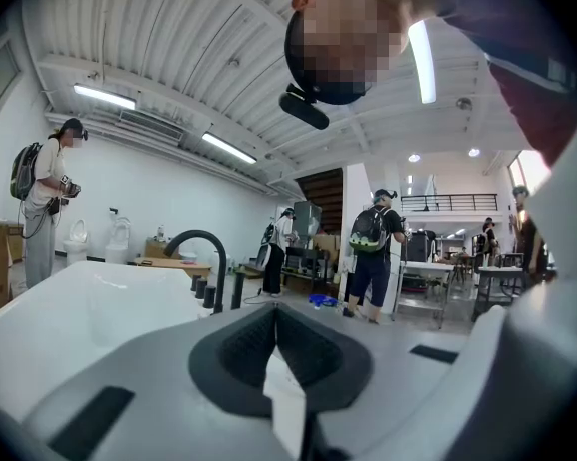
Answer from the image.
<question>I'm trying to figure out if the point at (337, 189) or the point at (165, 175) is closer to the camera. Which?</question>
<answer>the point at (165, 175)</answer>
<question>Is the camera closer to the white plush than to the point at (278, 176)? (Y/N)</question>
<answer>This photo doesn't show any white plush.</answer>
<question>Compute the norm of the vector from the black faucet at (222, 264) to the point at (395, 185). Measure in feet. A rough figure will do.</question>
<answer>9ft</answer>
